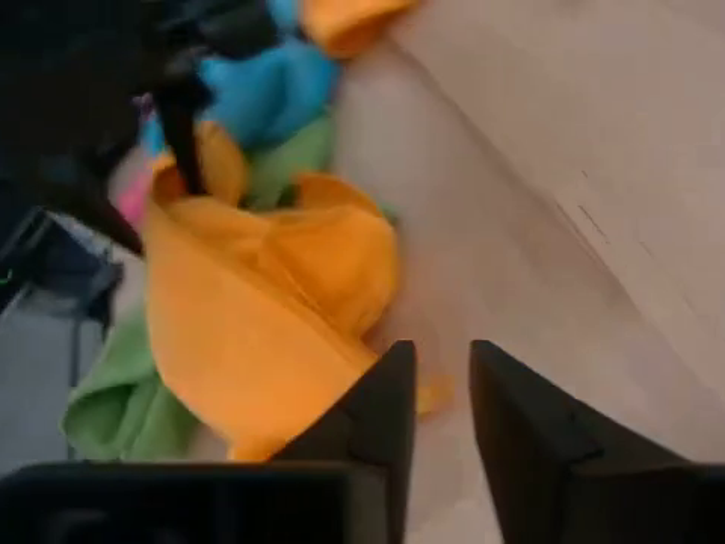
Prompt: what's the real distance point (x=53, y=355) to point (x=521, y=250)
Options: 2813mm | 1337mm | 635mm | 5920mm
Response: 2813mm

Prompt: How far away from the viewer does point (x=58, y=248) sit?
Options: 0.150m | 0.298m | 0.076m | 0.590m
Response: 0.590m

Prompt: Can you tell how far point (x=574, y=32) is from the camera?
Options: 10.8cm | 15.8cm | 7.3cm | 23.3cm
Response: 23.3cm

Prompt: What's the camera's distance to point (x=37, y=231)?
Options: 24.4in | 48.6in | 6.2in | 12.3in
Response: 24.4in

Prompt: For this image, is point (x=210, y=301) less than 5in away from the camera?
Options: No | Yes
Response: No

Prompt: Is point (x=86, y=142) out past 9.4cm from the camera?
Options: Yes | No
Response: Yes

